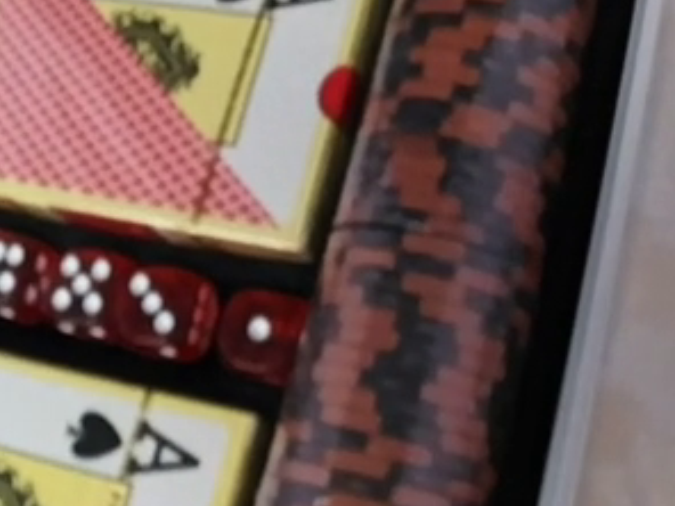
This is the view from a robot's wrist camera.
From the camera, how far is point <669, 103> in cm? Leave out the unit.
23.5
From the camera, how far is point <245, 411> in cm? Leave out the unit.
21.0
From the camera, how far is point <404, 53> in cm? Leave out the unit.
20.5
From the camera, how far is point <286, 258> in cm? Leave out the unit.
22.3
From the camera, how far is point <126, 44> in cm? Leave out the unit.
23.9
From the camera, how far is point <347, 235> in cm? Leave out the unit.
19.8
